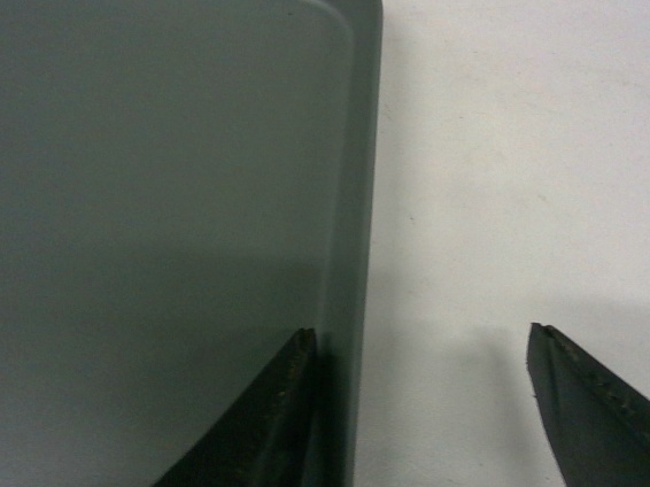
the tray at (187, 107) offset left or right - Left 2.5 inches
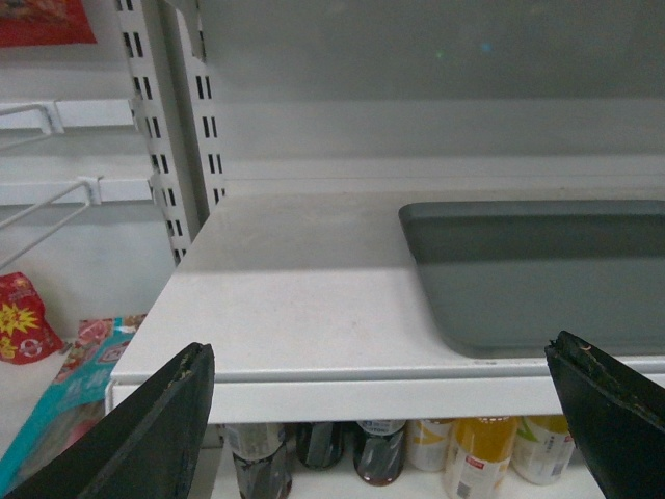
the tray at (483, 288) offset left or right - Right 4.8 inches
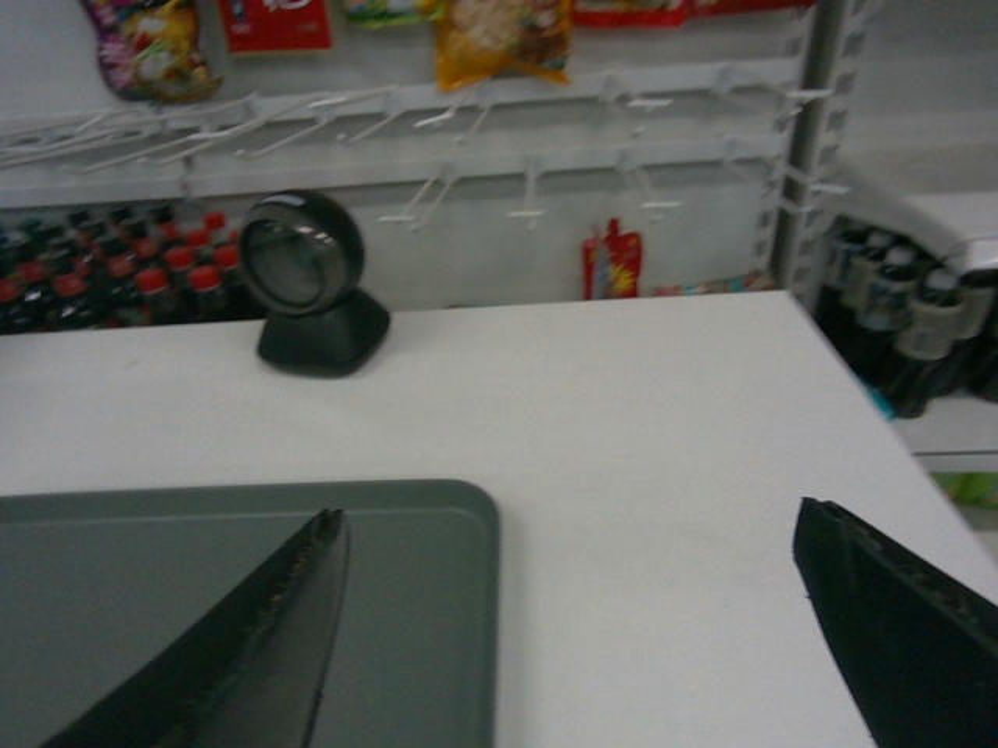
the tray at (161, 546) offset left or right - Left 8.4 inches
